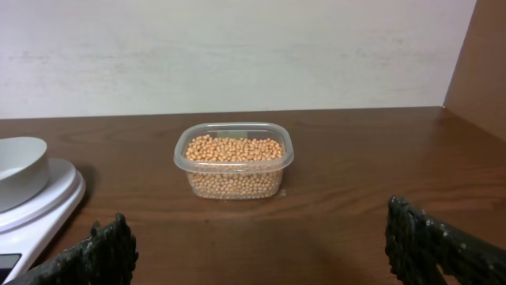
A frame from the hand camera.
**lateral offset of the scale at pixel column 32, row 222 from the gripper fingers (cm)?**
25.7 cm to the left

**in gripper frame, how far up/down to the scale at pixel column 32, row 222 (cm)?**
13.9 cm down

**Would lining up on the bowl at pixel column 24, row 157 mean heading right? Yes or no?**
no

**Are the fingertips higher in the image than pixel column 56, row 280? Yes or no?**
yes

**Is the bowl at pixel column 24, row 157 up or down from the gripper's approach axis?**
down

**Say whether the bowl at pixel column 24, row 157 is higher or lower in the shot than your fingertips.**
higher

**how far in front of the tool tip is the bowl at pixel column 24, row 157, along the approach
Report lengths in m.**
0.244 m

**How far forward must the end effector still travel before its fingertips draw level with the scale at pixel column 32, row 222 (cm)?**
15.8 cm

